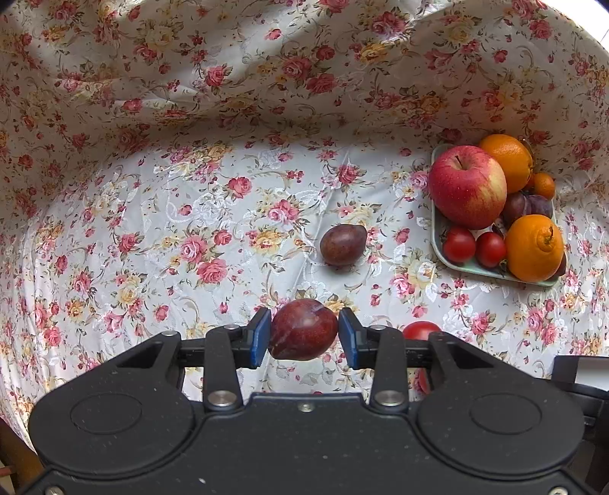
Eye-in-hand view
What's the camera depth reading for the spot at pixel (392, 172) in m? Roughly is fine. Return JSON.
=> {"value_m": 0.28}
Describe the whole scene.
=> A black gripper with blue-tipped fingers is around a dark red, rounded fruit above a white covering with a floral print. Another dark fruit lies nearby, and a tray on the right holds an apple, orange fruits, small tomatoes and dark purple items. Something red and round is partly hidden behind the gripper.
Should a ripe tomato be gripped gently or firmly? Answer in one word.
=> Gently
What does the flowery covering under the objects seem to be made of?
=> Shiny plastic or coated fabric
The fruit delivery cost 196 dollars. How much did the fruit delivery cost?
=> 196 dollars
